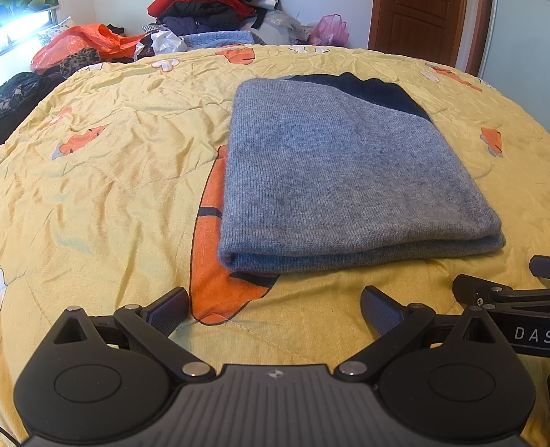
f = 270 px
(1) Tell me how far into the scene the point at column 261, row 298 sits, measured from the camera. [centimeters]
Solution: 14.7
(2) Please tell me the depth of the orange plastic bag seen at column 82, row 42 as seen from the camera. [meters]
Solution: 0.597
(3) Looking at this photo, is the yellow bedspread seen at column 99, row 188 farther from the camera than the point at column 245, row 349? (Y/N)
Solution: Y
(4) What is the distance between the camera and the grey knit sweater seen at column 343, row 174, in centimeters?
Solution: 18.6
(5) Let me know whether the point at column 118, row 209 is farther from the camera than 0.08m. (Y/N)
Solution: Y
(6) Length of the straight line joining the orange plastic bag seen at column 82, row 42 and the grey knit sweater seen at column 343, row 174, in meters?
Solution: 1.043
